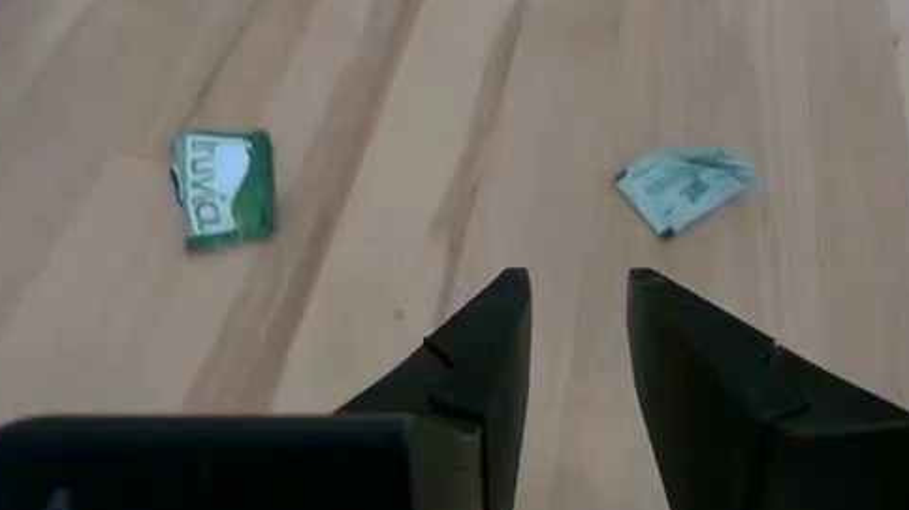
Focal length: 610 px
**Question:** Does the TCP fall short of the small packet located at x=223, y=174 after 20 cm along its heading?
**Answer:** No.

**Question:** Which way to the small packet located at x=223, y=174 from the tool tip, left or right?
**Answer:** Left.

